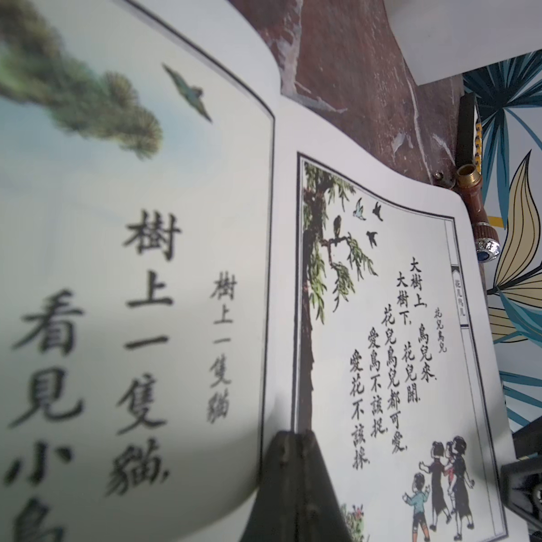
Prompt: Along the horizontal axis, is the end effector left of the page located at [391, 385]?
Response: Yep.

Prompt: Tell me whether the book located at [156, 277] is left or right of the page located at [391, 385] in the image.
Response: left

Prompt: Versus the page located at [391, 385], is the book located at [156, 277] closer or farther in camera depth?
Response: closer

Prompt: with the book located at [156, 277] as reference, is the page located at [391, 385] up or down in the image
Response: down

